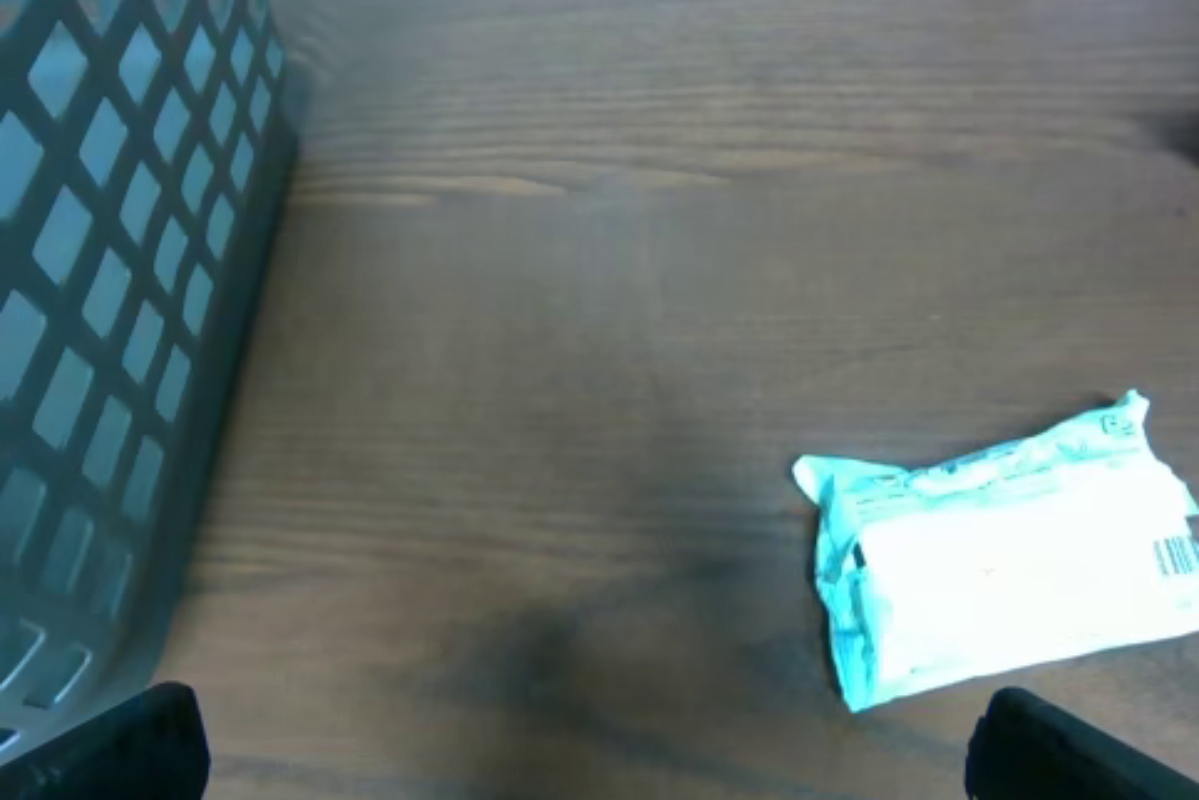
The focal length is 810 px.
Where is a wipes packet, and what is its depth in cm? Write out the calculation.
Location: (1014, 557)
Edges: (818, 588), (1193, 515)
Size in the image = √((1193 - 818)² + (588 - 515)²) = 382 px
Real size ≈ 11.2 cm
Distance from the camera = focal length × real size / size in the image = 810 × 11.2 / 382 = 23.7 cm
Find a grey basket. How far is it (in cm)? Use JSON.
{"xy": [38, 145], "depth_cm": 19.9}
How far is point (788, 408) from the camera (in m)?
0.298
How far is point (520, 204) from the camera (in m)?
0.366
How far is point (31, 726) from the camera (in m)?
0.209
